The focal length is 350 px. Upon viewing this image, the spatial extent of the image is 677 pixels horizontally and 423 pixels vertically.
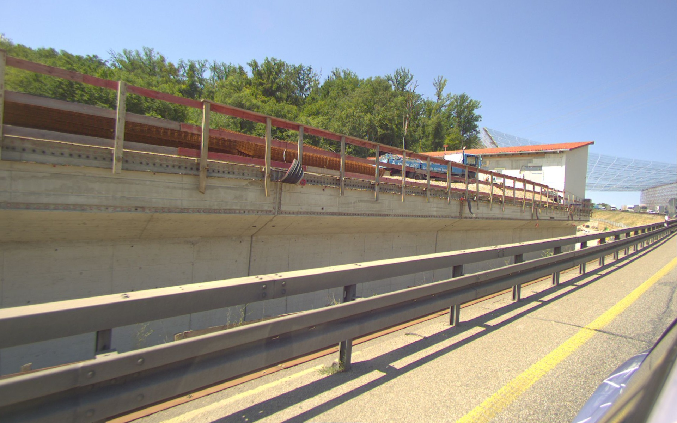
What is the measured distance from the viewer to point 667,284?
7.10 metres

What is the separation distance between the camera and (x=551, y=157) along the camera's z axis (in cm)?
3133

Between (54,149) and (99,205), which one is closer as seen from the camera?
(54,149)

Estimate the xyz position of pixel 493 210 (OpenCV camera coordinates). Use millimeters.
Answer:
(8402, 185, 18393)

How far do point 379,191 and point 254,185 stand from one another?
16.0ft

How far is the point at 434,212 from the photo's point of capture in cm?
1441

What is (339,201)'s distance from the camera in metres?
10.7

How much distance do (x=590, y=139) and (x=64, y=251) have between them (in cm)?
4525

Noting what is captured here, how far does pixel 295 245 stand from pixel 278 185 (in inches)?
98.2

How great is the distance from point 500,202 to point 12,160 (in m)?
19.4

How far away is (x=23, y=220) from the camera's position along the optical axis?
613 centimetres

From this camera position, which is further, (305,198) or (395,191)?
(395,191)

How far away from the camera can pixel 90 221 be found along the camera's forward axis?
267 inches

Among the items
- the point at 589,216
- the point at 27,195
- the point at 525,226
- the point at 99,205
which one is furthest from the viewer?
the point at 589,216

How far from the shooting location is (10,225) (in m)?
6.14

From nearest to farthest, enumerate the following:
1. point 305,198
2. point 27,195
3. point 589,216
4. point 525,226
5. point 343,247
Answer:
point 27,195, point 305,198, point 343,247, point 525,226, point 589,216

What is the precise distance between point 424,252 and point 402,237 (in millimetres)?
1872

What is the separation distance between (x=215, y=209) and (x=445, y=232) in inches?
484

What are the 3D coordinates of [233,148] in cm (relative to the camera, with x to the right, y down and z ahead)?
(-300, -169, 1048)

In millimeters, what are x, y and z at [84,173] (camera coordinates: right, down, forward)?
(-4552, -603, 6393)

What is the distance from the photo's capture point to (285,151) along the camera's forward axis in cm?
1026

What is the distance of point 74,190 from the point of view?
6.29 meters

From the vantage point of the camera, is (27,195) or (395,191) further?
(395,191)
